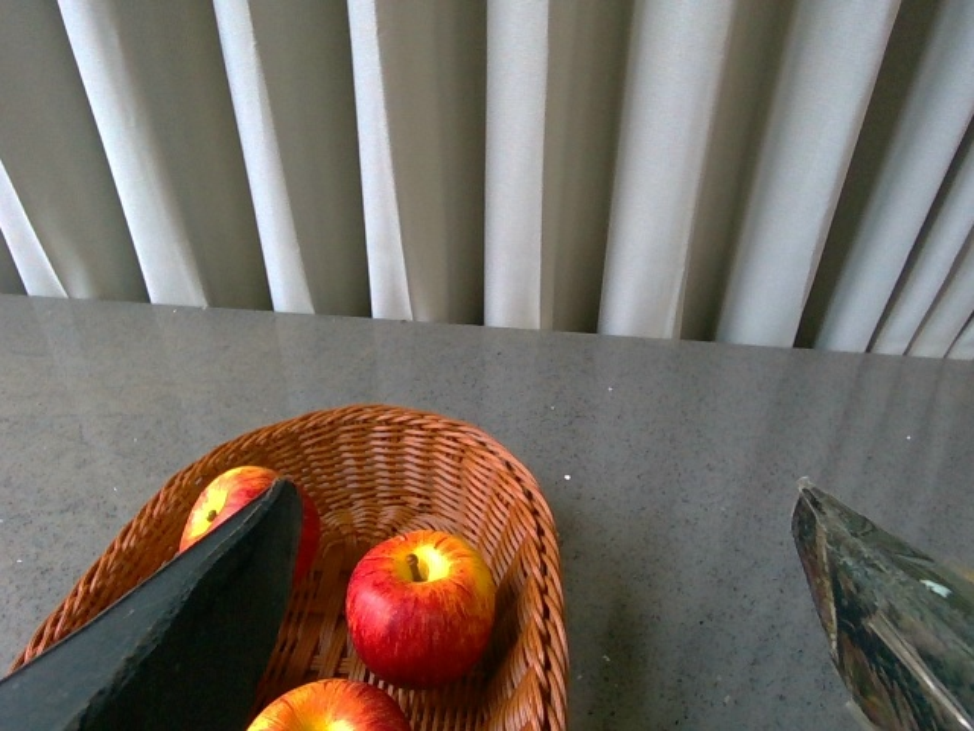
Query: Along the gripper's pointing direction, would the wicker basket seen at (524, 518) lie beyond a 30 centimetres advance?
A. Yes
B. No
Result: B
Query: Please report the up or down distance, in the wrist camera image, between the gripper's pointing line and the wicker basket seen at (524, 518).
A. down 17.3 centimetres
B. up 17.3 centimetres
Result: A
